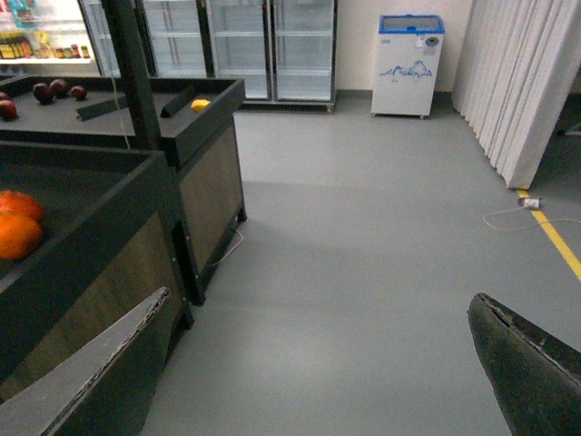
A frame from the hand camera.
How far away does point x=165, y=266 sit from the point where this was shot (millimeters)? 1023 mm.
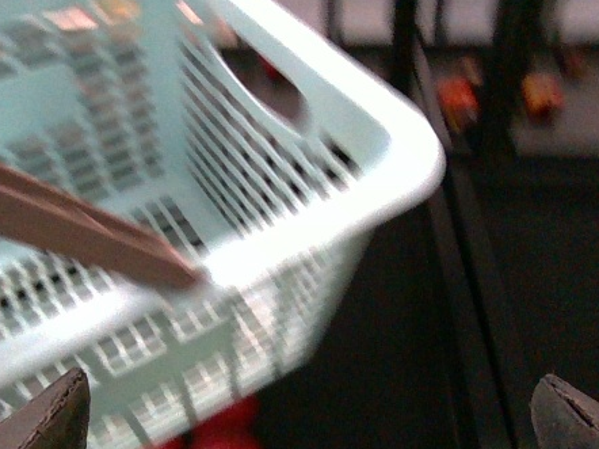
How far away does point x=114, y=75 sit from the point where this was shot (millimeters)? 408 mm.
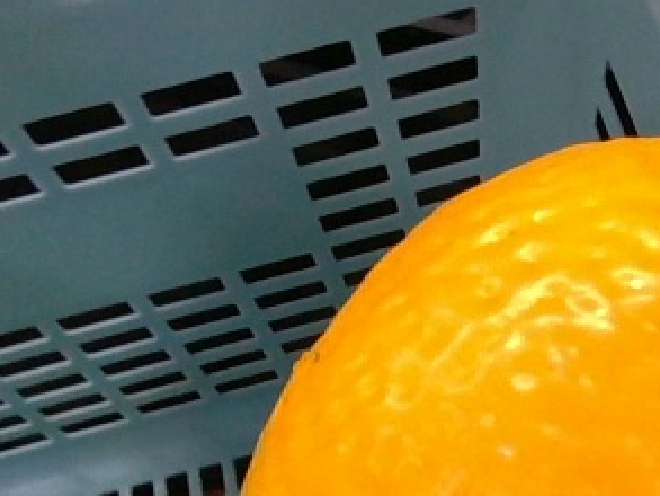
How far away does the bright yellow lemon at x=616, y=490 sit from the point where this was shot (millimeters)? 55 mm.
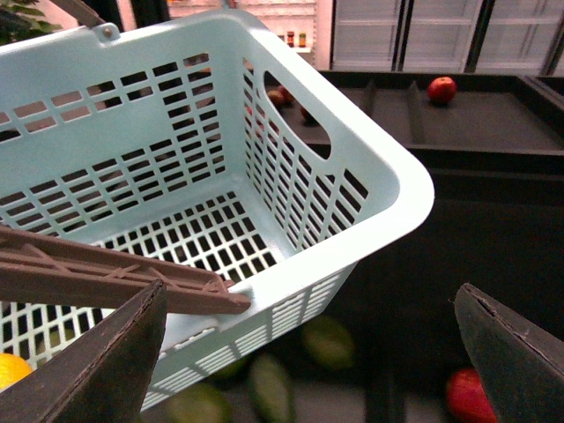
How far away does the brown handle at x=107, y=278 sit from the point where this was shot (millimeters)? 108 mm.
